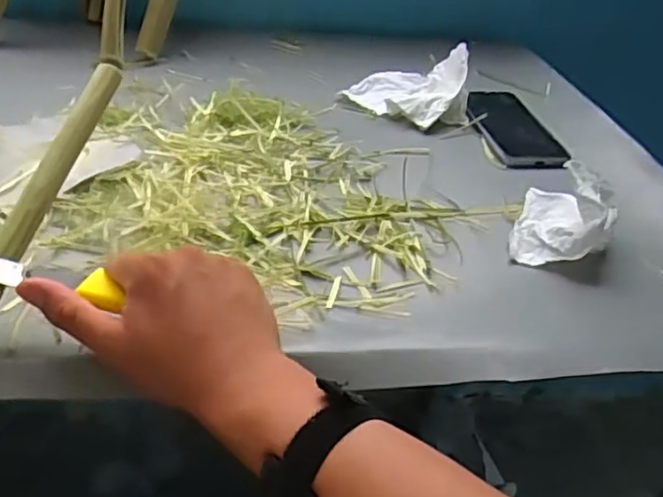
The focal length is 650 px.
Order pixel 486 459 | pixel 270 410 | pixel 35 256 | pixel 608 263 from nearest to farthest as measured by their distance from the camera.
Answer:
pixel 270 410
pixel 35 256
pixel 608 263
pixel 486 459

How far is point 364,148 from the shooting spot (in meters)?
0.657

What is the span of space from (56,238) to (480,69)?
58.9 centimetres

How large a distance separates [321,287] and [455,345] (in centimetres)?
10.4

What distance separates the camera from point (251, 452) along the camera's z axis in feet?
1.063

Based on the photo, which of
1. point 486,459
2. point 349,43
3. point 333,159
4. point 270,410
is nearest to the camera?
point 270,410

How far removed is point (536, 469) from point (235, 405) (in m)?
1.367

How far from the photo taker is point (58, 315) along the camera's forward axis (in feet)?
1.221

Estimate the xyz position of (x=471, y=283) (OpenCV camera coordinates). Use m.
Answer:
(0.106, 0.027, 0.498)

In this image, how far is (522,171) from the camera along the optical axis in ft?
2.113

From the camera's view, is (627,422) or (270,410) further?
(627,422)

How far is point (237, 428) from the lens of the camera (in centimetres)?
33.2

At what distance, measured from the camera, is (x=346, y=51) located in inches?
34.95

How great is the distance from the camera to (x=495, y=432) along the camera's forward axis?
5.167 feet

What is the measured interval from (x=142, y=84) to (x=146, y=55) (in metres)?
0.068

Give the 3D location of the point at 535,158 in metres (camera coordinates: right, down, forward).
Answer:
(0.205, -0.090, 0.657)

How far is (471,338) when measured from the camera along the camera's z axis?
1.476ft

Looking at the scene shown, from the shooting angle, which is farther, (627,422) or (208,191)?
(627,422)

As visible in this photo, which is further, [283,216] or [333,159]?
[333,159]

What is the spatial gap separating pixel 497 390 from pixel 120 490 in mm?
862

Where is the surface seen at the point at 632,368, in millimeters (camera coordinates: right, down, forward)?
(199, 79, 432)

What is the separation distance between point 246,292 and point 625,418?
1372mm

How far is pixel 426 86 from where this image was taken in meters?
0.769
